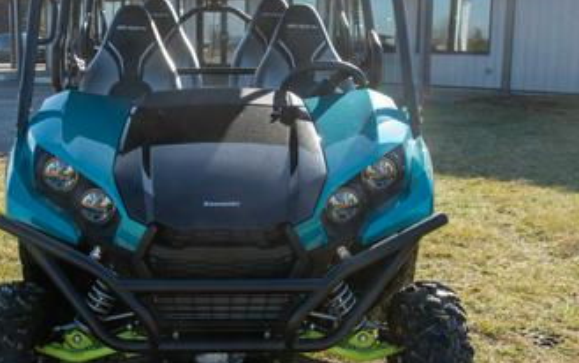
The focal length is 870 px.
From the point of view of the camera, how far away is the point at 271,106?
306cm

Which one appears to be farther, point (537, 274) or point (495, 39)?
point (495, 39)

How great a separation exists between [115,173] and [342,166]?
710 millimetres

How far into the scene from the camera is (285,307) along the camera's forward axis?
2572 mm

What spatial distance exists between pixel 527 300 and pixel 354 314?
100 inches

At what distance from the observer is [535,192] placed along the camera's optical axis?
7948 mm

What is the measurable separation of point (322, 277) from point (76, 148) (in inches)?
35.7

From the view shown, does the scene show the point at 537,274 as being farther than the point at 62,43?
Yes

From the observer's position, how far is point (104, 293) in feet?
9.15

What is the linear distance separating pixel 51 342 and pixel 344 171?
111cm

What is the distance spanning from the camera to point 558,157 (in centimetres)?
1000

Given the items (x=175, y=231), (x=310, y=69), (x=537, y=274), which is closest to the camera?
(x=175, y=231)

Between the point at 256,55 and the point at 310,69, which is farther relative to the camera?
the point at 256,55

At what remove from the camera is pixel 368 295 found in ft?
8.75

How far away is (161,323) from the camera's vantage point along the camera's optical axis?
2541 mm

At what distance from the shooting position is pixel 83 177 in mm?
2713

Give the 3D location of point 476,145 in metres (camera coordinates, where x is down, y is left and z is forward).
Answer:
(-0.43, -2.28, 11.03)

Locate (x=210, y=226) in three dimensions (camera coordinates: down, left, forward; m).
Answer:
(0.13, 0.23, 2.53)

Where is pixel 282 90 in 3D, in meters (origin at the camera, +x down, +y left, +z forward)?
(-0.31, 0.03, 3.07)

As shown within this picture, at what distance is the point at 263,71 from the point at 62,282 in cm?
147

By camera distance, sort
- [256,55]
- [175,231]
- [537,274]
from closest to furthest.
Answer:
[175,231] → [256,55] → [537,274]

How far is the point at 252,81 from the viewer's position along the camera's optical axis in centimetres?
389

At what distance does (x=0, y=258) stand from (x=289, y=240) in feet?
11.4
